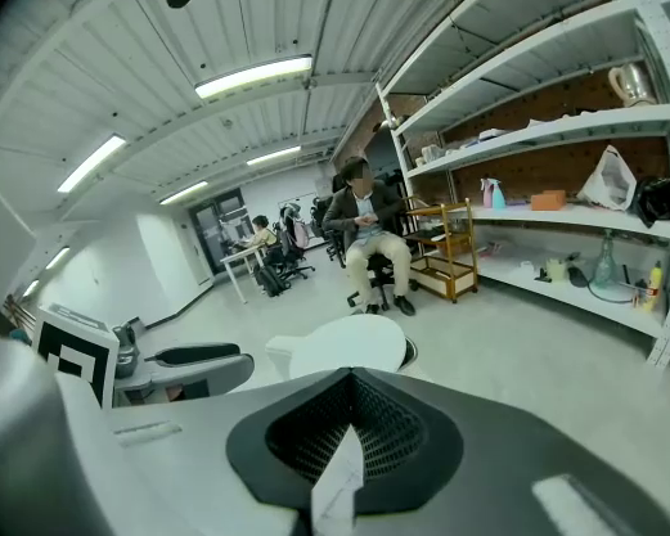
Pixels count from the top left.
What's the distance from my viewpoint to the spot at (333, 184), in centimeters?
About 173 cm
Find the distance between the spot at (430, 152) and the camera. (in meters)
About 1.31 m
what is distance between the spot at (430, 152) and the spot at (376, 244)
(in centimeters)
About 87 cm
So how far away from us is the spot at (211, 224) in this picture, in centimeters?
About 518 cm
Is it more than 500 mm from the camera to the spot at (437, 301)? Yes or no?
Yes
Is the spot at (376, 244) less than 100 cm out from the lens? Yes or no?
No
